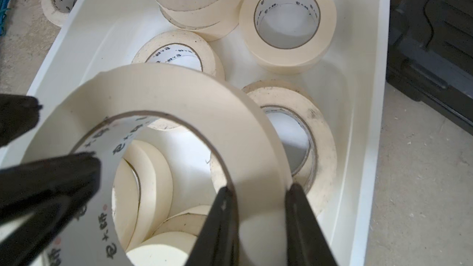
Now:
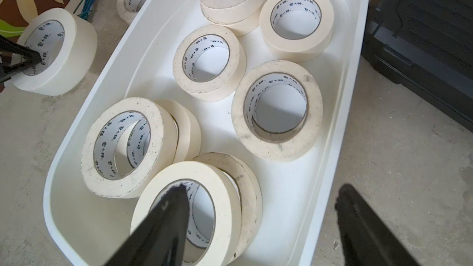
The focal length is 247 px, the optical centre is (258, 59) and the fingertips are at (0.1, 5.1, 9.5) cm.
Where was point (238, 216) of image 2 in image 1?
out of view
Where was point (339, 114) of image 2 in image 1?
[364, 166]
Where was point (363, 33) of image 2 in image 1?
[386, 47]
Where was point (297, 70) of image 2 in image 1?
[297, 101]
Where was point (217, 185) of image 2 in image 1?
out of view
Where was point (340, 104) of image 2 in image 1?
[361, 148]
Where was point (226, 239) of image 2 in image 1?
out of view
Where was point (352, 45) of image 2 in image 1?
[372, 64]
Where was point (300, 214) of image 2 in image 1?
out of view
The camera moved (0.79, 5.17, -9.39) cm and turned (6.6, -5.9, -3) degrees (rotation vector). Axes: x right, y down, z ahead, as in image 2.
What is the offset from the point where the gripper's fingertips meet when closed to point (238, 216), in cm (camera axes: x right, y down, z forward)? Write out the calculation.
Same point in image 1: out of view, so can't triangulate
Depth by eye ≈ 27.4 cm
Right of the camera ≈ -2.2 cm
Down from the camera ≈ 16.3 cm
Offset = (right, down, depth) - fingertips = (-2.2, 16.3, 27.4) - (0.1, 5.1, 9.5) = (-2.3, 11.2, 17.9) cm
Would closing now pinch that exact spot? no
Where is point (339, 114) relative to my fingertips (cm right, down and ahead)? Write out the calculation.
Same point in image 1: (364, 166)
Lens distortion: small
Corrected for the turn = (364, 166) rotated by (-6.6, 5.9, 3) degrees = (396, 216)
Disparity in y = 216 - 114 = 102 px
Pixels from centre = 216 - 59 = 157 px
Depth = (focal length * move down - pixels from centre * move ahead) / disparity = (247 * 5.17 - 157 * (-9.39)) / 102 = (1276.99 - (-1474.23)) / 102 = 2751.22 / 102 = 27.0 cm
Right of the camera ≈ 8.9 cm
Down from the camera ≈ 5.7 cm
Offset = (right, down, depth) - fingertips = (8.9, 5.7, 27.0) - (0.1, 5.1, 9.5) = (8.8, 0.6, 17.5) cm
Would closing now pinch that exact spot? no
